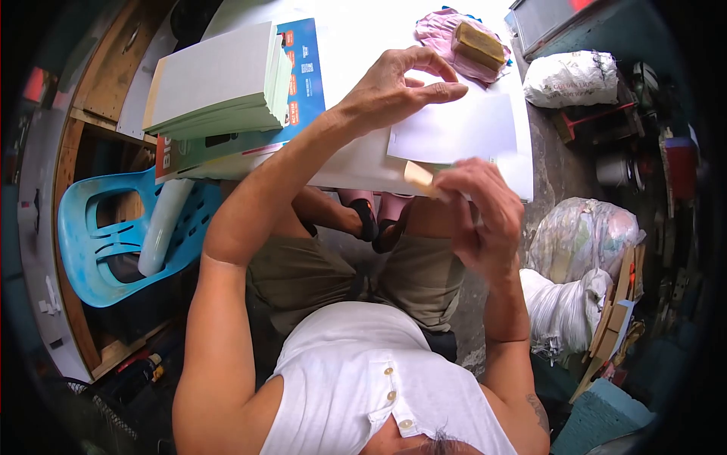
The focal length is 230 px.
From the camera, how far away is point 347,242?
1048 mm

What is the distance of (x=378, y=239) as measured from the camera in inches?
30.22

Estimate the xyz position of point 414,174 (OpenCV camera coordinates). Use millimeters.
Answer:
(66, -51, 252)

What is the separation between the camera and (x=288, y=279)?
443 mm

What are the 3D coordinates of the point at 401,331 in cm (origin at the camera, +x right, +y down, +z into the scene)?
(8.4, 20.0, 38.1)

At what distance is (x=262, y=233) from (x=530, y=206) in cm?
149.2

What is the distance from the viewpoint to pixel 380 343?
325 mm

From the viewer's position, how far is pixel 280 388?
0.19 metres

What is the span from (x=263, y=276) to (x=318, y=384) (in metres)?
0.28

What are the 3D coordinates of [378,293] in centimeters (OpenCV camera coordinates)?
(5.1, 15.8, 48.4)

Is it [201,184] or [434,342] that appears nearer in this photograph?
[434,342]

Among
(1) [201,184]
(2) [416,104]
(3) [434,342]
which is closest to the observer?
(2) [416,104]

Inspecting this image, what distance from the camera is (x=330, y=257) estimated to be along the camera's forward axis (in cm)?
54.2

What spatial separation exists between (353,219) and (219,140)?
0.45 meters

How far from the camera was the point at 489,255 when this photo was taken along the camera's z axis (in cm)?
18.2

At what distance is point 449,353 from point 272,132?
544 millimetres

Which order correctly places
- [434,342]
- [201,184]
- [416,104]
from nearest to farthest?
1. [416,104]
2. [434,342]
3. [201,184]

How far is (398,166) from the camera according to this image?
280 millimetres

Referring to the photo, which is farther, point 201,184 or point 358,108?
point 201,184

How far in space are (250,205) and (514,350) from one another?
42.6 centimetres

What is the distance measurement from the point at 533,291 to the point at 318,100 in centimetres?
137.5

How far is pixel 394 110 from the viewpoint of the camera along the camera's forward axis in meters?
0.19
